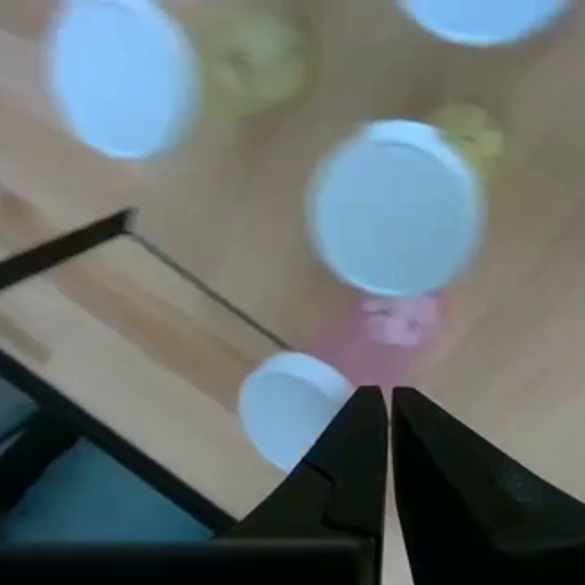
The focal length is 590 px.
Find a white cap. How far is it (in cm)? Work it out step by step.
Position in the image: (393, 191)
Edges: (307, 208), (481, 208)
Size in pixels = 481 - 307 = 174 px
Real size ≈ 2.8 cm
Depth = focal length * real size / size in pixels = 590 * 2.8 / 174 = 9.5 cm
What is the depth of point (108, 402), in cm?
30.2
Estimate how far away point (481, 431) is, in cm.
17.5
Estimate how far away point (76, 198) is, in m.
0.252
